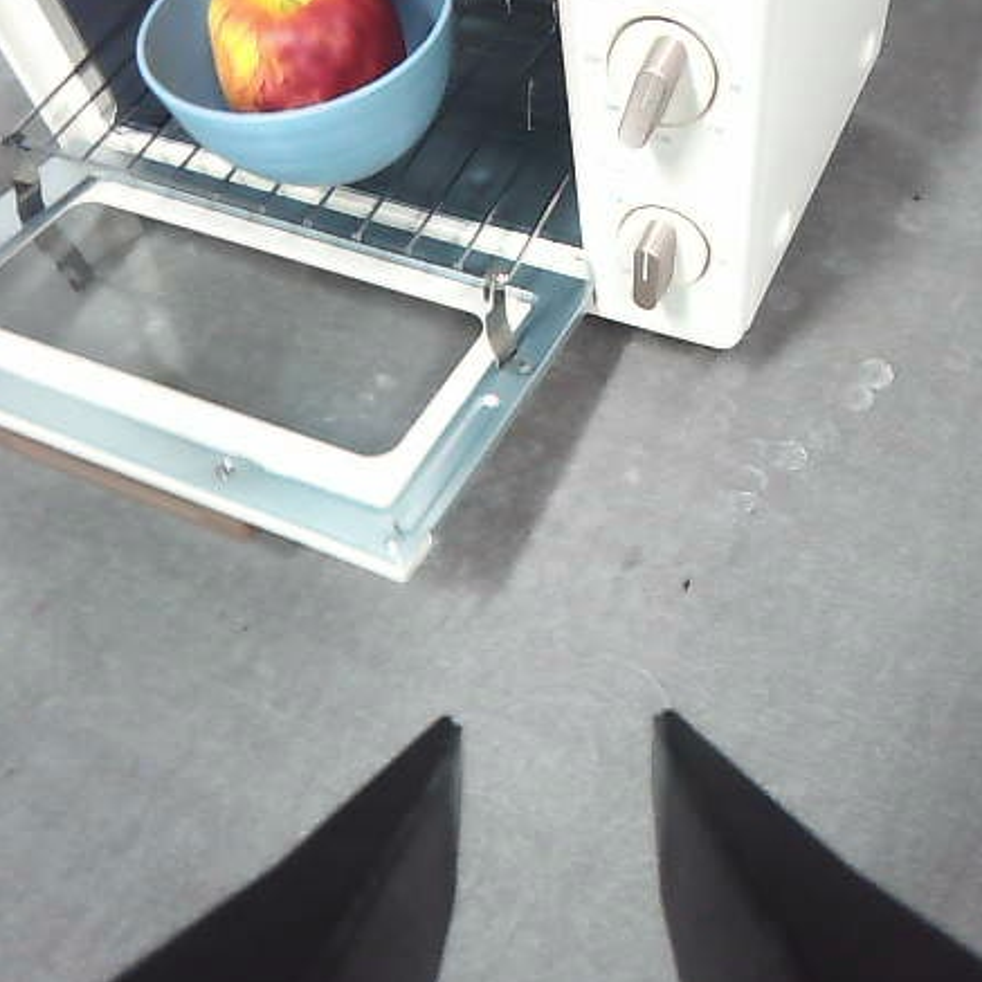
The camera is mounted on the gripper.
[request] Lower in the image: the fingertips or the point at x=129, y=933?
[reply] The point at x=129, y=933.
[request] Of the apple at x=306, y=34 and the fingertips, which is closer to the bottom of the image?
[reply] The fingertips.
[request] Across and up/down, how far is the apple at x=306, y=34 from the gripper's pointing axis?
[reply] Left 8.8 cm, then up 9.7 cm.
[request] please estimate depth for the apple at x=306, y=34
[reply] 36.5 cm.
